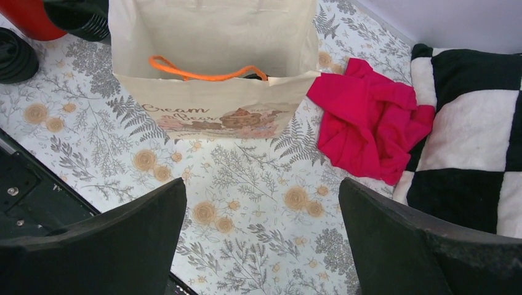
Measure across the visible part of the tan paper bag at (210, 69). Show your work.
Physical size ≈ 20.4 cm
Edge pixels: (113, 69), (316, 69)
Apparent size = 316 - 113 = 203 px
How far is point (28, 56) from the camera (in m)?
0.47
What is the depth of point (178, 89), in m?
0.27
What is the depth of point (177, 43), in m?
0.38
